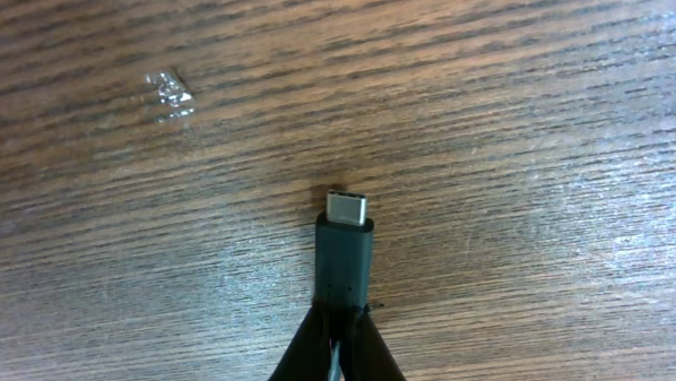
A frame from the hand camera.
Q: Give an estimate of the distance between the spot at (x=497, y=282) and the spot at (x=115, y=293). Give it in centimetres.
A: About 9.7 cm, straight-line.
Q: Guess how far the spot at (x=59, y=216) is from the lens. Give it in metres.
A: About 0.085 m.
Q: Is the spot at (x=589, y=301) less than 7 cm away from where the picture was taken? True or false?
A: False.
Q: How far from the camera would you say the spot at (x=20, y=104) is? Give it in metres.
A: The spot at (x=20, y=104) sits about 0.073 m away.
